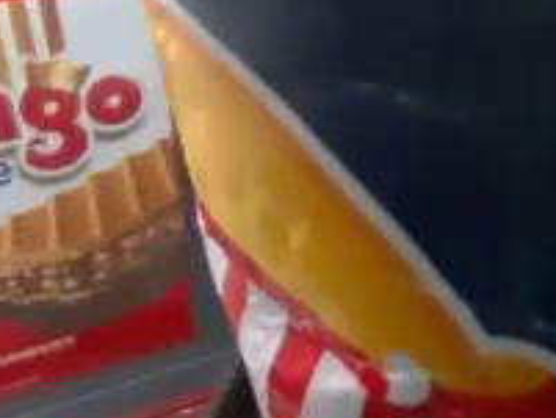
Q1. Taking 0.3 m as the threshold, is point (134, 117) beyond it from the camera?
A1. Nope.

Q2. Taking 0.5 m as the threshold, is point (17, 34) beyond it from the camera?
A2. Nope.

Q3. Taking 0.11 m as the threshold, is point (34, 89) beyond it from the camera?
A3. Yep.

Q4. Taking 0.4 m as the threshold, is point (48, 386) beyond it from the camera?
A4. Nope.

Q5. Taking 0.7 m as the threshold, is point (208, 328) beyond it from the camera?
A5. Nope.

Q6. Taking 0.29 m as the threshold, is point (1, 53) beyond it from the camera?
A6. Nope.

